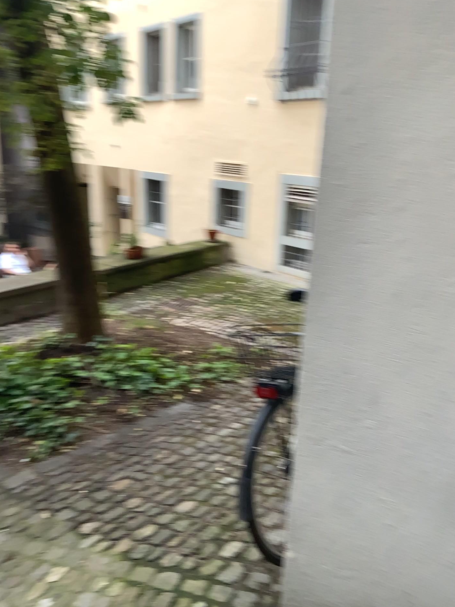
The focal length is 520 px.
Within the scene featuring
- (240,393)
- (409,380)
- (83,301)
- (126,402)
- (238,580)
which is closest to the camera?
(409,380)

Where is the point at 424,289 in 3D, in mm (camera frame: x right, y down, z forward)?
(493, -36, 1297)

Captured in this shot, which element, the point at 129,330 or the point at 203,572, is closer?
the point at 203,572

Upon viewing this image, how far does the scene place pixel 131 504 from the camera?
2473mm

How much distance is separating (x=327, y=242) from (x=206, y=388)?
2.72m

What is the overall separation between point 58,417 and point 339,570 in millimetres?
2253

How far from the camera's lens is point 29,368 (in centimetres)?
376

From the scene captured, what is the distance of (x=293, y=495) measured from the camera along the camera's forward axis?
68.0 inches

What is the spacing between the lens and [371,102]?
1.25 m

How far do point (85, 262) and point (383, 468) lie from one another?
3.52 meters

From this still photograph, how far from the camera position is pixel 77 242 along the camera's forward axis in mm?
4403

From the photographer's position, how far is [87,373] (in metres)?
3.90

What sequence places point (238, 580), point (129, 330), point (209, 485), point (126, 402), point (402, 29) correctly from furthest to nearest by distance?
point (129, 330), point (126, 402), point (209, 485), point (238, 580), point (402, 29)

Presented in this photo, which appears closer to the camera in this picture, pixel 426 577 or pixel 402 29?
pixel 402 29

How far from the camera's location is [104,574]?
202cm

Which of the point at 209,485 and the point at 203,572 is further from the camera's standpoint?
the point at 209,485

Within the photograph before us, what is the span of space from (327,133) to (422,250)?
0.39 meters

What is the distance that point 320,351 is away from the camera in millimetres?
1499

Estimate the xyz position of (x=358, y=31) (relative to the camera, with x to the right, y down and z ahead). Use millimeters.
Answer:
(313, -645, 1226)

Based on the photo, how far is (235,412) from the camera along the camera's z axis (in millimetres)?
3585

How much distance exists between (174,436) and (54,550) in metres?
1.12

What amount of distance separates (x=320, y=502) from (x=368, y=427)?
329 mm

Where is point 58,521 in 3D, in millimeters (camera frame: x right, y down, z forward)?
(-766, 990, 2353)
